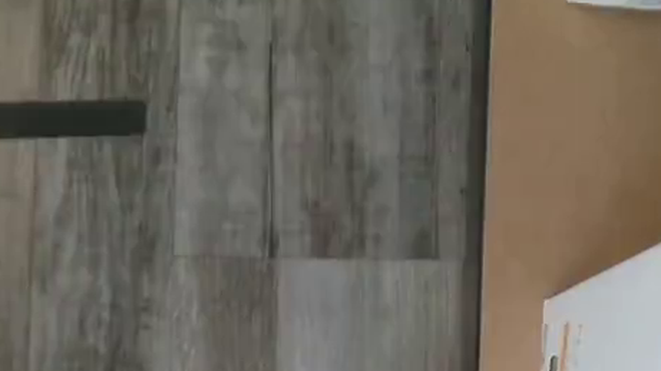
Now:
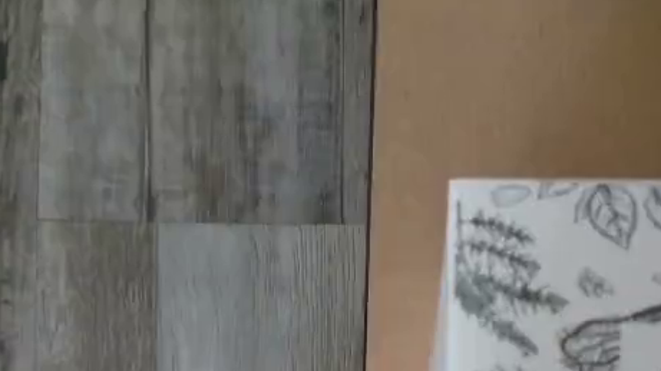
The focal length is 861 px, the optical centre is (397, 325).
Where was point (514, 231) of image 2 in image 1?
out of view
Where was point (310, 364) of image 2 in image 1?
out of view
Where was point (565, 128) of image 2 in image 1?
[647, 183]
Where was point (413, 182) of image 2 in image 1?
[520, 227]
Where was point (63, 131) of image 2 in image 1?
[196, 179]
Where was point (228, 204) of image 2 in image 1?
[339, 242]
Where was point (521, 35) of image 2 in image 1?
[610, 106]
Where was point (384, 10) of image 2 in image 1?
[496, 85]
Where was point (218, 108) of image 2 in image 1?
[330, 160]
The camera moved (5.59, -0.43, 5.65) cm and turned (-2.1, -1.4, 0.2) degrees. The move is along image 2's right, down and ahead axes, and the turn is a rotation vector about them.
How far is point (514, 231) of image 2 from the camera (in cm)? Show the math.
In image 1: out of view, so can't triangulate
Depth: about 12.7 cm
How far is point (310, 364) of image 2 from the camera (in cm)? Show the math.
In image 1: out of view, so can't triangulate
Depth: about 38.3 cm
